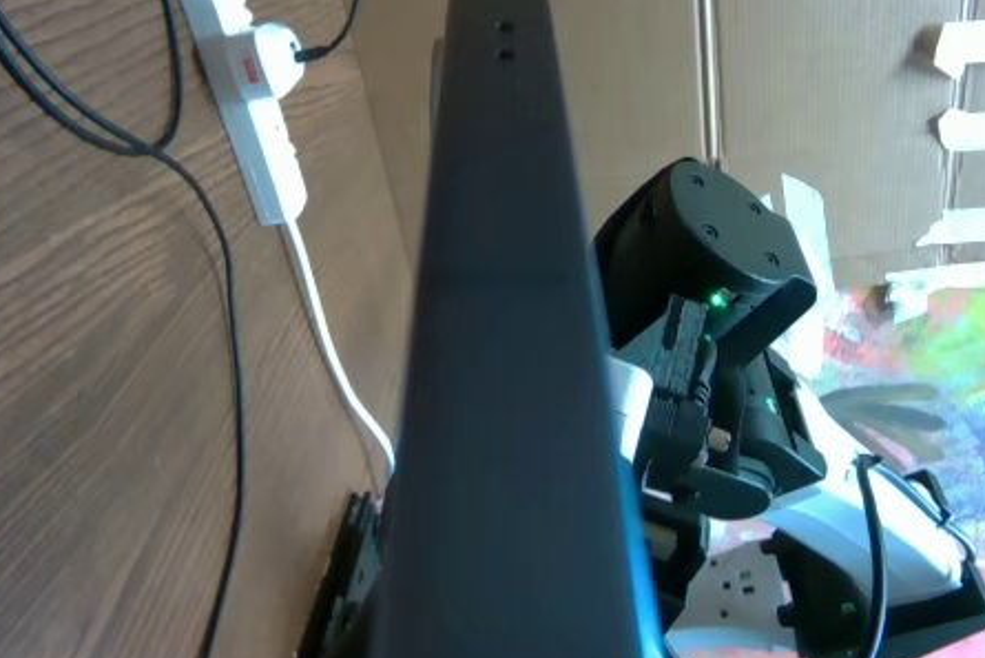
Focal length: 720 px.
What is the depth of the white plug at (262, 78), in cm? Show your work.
Physical size ≈ 6.6 cm
Opposite edges: (215, 95), (301, 65)
Size in pixels = √((301 − 215)² + (95 − 65)²) = 91 px
Distance from the camera = focal length × physical size / size in pixels = 720 × 6.6 / 91 = 52.2 cm
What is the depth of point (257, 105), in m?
0.542
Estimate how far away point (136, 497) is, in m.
0.388
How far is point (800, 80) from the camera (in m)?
0.901
